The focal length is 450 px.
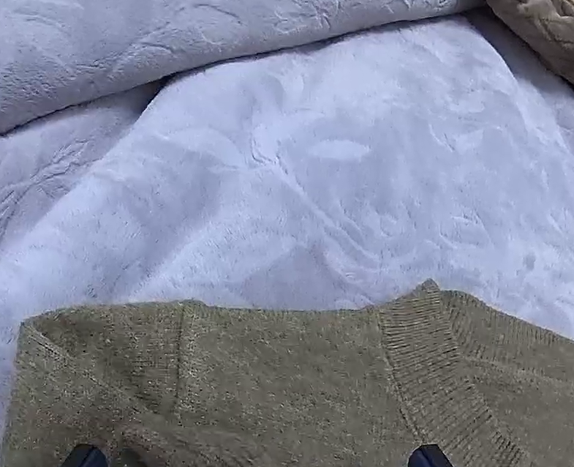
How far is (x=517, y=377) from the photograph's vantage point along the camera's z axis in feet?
0.561

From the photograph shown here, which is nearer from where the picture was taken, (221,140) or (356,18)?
(221,140)

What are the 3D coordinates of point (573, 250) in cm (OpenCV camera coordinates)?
(17.7, 0.1, 24.0)

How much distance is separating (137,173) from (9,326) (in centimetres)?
9.1

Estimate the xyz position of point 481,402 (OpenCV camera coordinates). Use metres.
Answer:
(0.079, 0.063, 0.159)

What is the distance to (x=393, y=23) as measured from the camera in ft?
1.203

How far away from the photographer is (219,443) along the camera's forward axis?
110 mm

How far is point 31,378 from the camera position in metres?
0.121

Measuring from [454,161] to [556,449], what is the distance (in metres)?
0.168

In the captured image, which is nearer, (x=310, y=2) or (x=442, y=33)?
(x=310, y=2)

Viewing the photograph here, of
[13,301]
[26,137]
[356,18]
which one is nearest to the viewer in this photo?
[13,301]

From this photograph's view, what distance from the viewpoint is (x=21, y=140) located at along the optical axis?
0.652 feet

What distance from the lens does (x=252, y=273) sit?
0.183 meters

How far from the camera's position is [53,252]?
178 mm

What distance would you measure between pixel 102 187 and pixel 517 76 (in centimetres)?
37.4

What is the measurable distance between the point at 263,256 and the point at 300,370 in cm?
5.5

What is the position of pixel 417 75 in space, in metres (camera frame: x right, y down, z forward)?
(0.095, -0.120, 0.311)

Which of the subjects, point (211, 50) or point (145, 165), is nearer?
point (145, 165)

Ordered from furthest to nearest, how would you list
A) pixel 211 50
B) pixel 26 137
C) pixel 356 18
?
pixel 356 18 → pixel 211 50 → pixel 26 137

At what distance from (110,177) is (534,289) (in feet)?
0.724

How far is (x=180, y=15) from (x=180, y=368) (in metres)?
0.196

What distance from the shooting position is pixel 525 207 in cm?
24.9

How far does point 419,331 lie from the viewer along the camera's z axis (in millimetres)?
174
